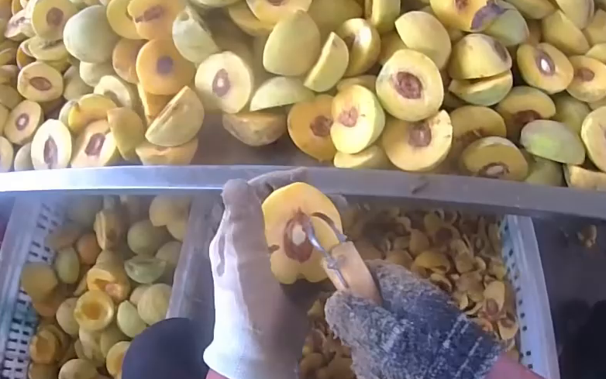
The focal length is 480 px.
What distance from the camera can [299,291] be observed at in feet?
1.013

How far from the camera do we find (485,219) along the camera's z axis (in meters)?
0.667

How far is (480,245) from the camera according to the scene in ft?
2.121

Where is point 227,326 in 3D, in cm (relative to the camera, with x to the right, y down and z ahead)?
(-4.8, 8.7, 29.3)

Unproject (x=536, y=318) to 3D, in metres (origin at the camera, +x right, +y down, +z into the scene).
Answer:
(0.296, 0.146, 0.529)

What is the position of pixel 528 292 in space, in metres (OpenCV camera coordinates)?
(0.289, 0.118, 0.545)

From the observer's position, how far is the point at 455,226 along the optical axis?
0.674 m

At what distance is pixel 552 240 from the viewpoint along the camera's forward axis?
782 millimetres

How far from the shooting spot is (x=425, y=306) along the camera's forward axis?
10.35 inches

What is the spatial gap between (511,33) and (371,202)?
0.380 metres

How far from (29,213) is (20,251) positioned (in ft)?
0.227

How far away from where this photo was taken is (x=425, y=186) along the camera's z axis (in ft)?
1.342

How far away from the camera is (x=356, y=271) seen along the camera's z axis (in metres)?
0.287

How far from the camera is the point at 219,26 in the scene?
534 mm
